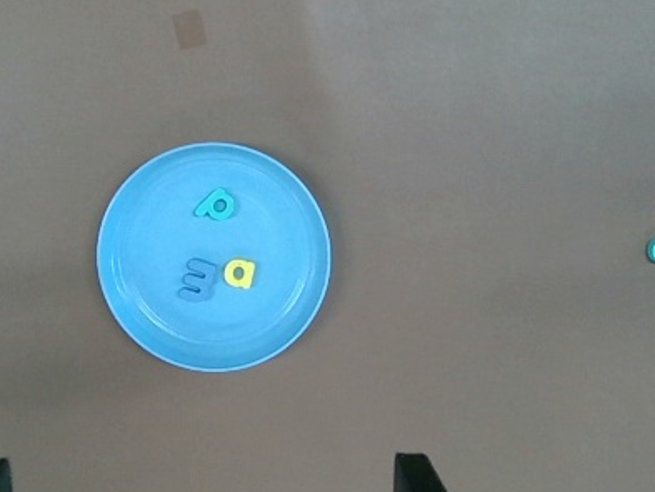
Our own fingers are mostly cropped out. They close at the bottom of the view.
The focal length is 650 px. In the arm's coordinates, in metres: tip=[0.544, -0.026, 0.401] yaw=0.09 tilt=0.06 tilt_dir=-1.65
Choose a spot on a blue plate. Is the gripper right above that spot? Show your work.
Blue plate: at (214, 242)
Where the gripper would land: (240, 226)
Gap right in the image ≈ -0.022 m
Gap up in the image ≈ -0.014 m
Image right, in the arm's axes = (cos(yaw), sin(yaw)) = (cos(0.09), sin(0.09)) = (0.996, 0.090)
Image up, in the arm's axes = (-sin(yaw), cos(yaw)) = (-0.090, 0.996)
Move = gap right * image right + gap up * image up = -0.022 * (0.996, 0.090) + (-0.014) * (-0.090, 0.996) = (-0.021, -0.016) m
New position = tip + move = (0.544, -0.026) + (-0.021, -0.016) = (0.523, -0.042) m
Length of the move = sqrt((-0.021)^2 + (-0.016)^2) = 0.026 m
Lined up (within 0.02 m)? 0.026 >= 0.02, so no
